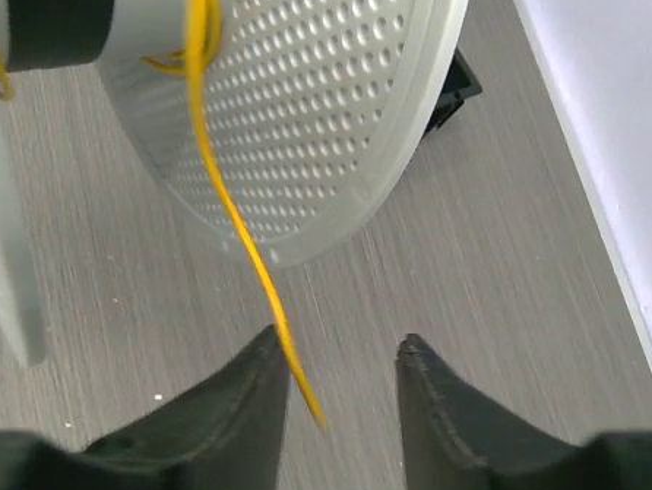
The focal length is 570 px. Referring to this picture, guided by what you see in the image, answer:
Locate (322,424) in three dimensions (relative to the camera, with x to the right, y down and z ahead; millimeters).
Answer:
(-3, 139, 438)

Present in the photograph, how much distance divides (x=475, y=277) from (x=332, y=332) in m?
0.168

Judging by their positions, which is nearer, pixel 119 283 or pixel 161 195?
pixel 119 283

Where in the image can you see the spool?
(320, 85)

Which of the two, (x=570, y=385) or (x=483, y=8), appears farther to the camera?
(x=483, y=8)

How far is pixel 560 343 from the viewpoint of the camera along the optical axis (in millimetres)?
576

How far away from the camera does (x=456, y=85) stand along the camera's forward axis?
55.8 cm

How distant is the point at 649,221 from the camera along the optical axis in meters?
0.635

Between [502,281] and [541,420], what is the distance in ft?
0.463

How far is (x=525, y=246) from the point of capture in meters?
0.603

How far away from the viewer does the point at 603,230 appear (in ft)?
2.159

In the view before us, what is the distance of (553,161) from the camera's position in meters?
0.663

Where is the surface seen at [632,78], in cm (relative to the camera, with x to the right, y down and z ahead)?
(34.6, -18.9, 63.8)

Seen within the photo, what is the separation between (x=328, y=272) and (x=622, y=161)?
1.301 ft

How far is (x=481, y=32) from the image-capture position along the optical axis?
0.694m

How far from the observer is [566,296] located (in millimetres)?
601

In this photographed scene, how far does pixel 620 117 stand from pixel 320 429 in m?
0.498

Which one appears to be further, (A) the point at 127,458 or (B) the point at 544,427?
(B) the point at 544,427
